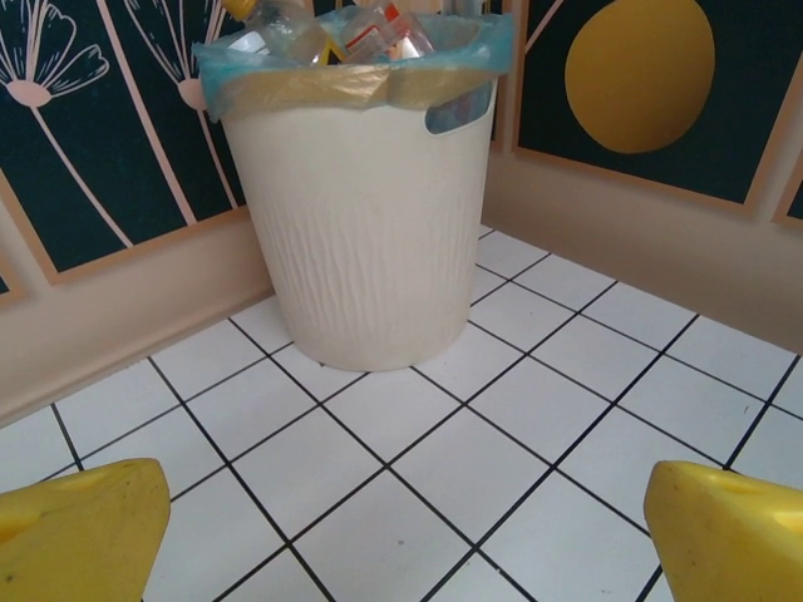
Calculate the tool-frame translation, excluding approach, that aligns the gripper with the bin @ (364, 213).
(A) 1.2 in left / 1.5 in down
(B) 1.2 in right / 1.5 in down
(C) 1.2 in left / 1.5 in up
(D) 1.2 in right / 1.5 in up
A

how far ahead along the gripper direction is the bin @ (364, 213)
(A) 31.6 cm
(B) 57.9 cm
A

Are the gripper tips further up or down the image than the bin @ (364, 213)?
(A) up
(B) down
B

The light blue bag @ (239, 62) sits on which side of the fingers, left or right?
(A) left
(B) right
A

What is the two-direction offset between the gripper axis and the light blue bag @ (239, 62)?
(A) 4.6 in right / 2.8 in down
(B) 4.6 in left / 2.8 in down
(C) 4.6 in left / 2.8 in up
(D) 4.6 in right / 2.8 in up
C

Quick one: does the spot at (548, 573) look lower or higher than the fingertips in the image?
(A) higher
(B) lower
B

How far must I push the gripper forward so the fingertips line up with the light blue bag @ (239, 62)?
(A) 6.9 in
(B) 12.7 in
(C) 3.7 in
B

